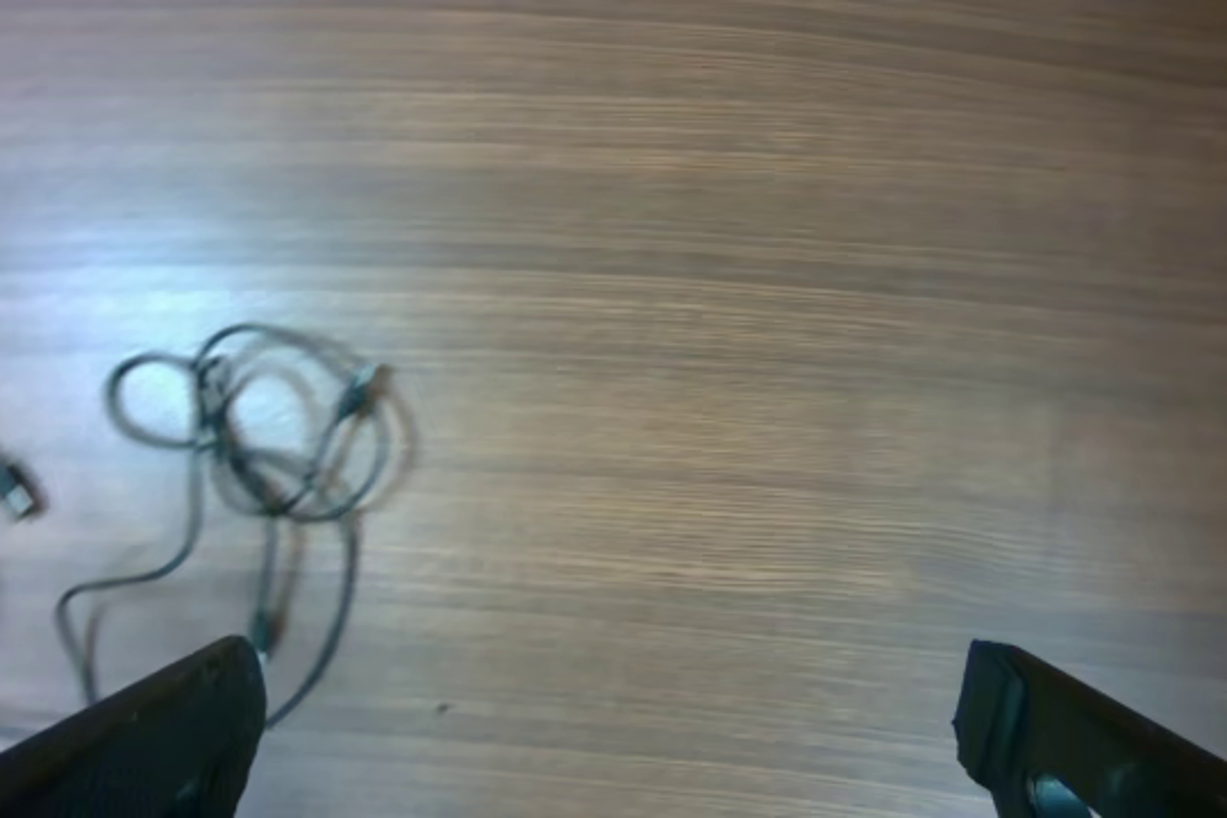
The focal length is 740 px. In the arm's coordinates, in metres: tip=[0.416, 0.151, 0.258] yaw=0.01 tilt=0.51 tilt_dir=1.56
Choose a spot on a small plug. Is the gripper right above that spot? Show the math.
Small plug: at (10, 485)
Where the gripper would land: (618, 522)
Offset right in the picture ≈ -0.305 m
Offset up in the picture ≈ 0.017 m
Picture right, in the arm's axes = (cos(yaw), sin(yaw)) = (cos(0.01), sin(0.01)) = (1.000, 0.010)
Picture up, in the arm's axes = (-sin(yaw), cos(yaw)) = (-0.010, 1.000)
Move = offset right × picture right + offset up × picture up = -0.305 × (1.000, 0.010) + 0.017 × (-0.010, 1.000) = (-0.305, 0.014) m
Goal = tip + move = (0.416, 0.151) + (-0.305, 0.014) = (0.111, 0.165) m
Distance to move = √((-0.305)² + 0.014²) = 0.305 m
Lined up (within 0.02 m)? 0.305 ≥ 0.02, so no
